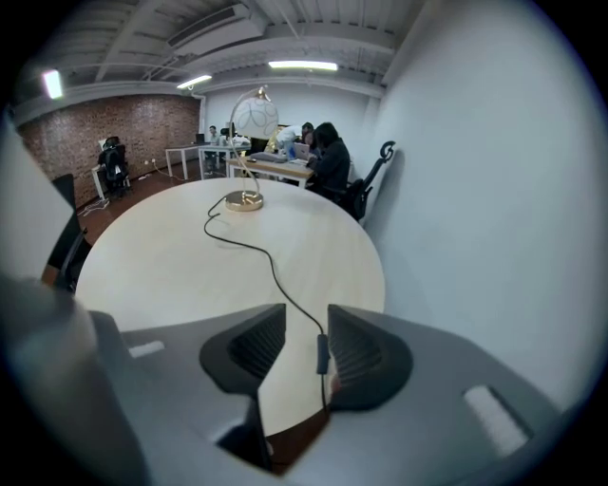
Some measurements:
<question>The spot at pixel (283, 117) or the spot at pixel (272, 276), farther from camera?</question>
<answer>the spot at pixel (283, 117)</answer>
<question>how far apart the spot at pixel (283, 117) and the spot at pixel (272, 276)</question>
<answer>approx. 4.31 m</answer>
<question>Guess how far the spot at pixel (351, 141) is from the lens.</question>
<answer>approx. 3.07 m</answer>
<question>Does the gap between the lens and the spot at pixel (200, 146) exceed 1 m? Return a boolean.</question>
<answer>true</answer>
<question>What is the depth value of the spot at pixel (266, 256)?</question>
<answer>approx. 0.33 m</answer>
<question>the depth at the spot at pixel (215, 121)?</question>
<answer>approx. 3.40 m</answer>
<question>How far from the camera would you say the spot at pixel (231, 298) is?</question>
<answer>approx. 0.23 m</answer>
